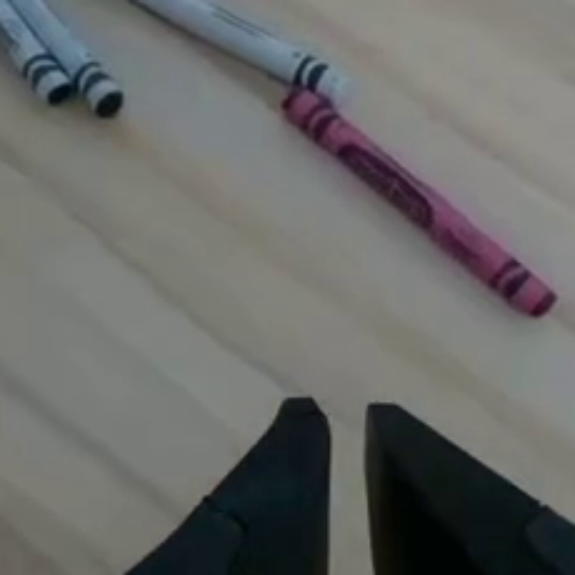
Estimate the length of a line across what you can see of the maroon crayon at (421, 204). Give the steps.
True size ~ 8.3 cm
Edges: (287, 93), (548, 311)
Apparent size = sqrt((548 - 287)**2 + (311 - 93)**2) = 340 px
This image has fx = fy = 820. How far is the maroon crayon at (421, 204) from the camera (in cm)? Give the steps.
Distance = focal length * true size / apparent size = 820 * 8.3 / 340 = 20.0 cm
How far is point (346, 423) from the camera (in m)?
0.097
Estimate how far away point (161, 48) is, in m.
0.214
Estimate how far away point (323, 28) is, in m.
0.218
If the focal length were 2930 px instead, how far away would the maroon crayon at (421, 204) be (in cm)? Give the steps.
Distance = focal length * true size / apparent size = 2930 * 8.3 / 340 = 71.5 cm
